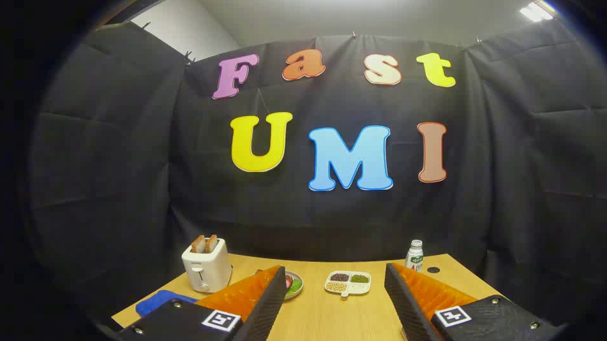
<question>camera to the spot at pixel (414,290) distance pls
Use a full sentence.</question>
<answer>The spot at pixel (414,290) is at a depth of 8.6 centimeters.</answer>
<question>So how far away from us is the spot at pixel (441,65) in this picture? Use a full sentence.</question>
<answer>In camera coordinates, the spot at pixel (441,65) has a depth of 81.5 centimeters.</answer>
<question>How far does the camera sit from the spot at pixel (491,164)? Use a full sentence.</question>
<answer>In camera coordinates, the spot at pixel (491,164) has a depth of 69.3 centimeters.</answer>
